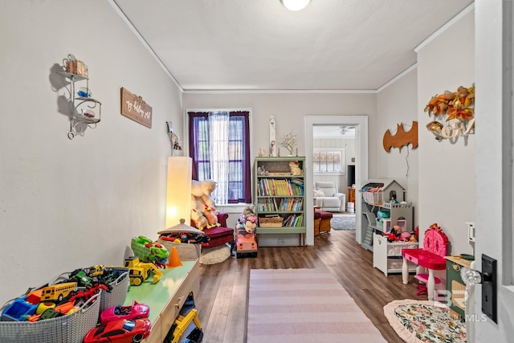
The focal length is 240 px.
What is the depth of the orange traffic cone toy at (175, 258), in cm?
199.7
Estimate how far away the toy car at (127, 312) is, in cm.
110.8
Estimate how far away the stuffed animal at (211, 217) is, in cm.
354.7
